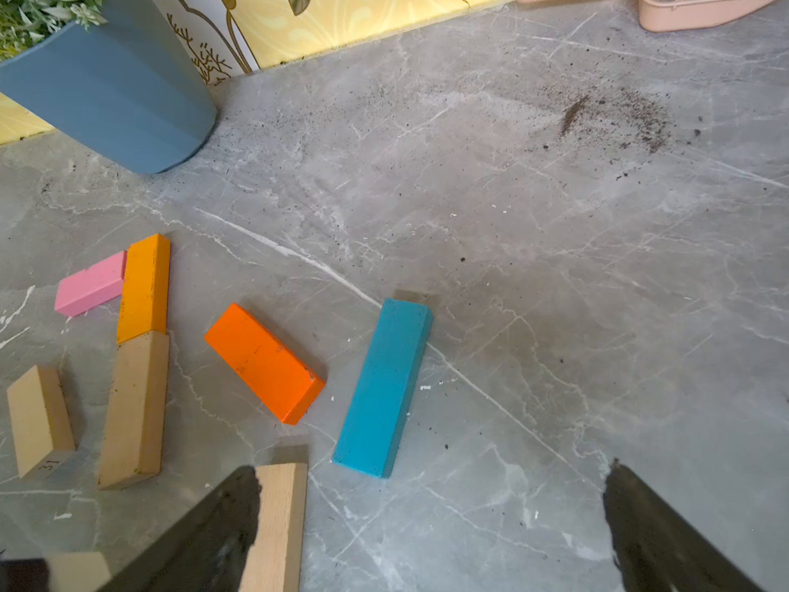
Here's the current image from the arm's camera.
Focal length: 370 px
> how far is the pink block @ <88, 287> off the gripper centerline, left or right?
Compared with the fingertips, the pink block @ <88, 287> sits off to the side by 0.273 m left.
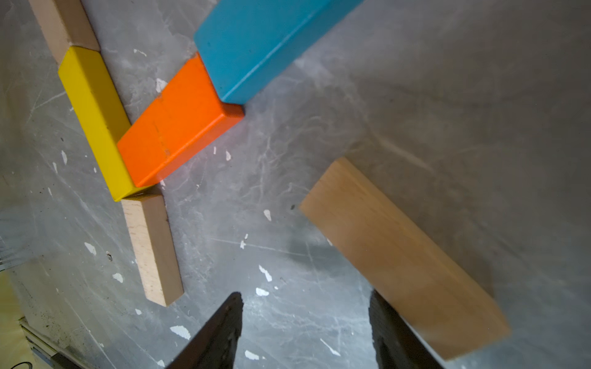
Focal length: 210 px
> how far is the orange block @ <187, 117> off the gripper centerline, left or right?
Compared with the fingertips, the orange block @ <187, 117> sits off to the side by 0.058 m left.
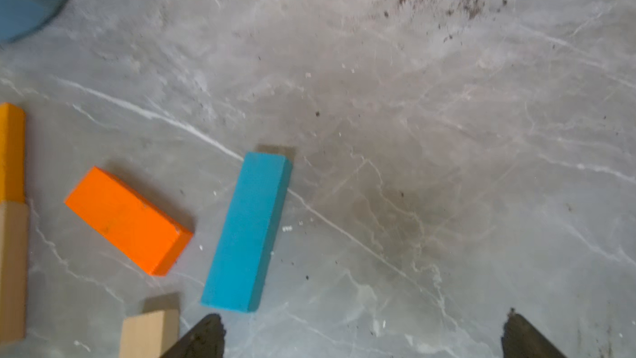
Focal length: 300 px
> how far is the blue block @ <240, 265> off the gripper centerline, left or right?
Compared with the fingertips, the blue block @ <240, 265> sits off to the side by 0.070 m left.
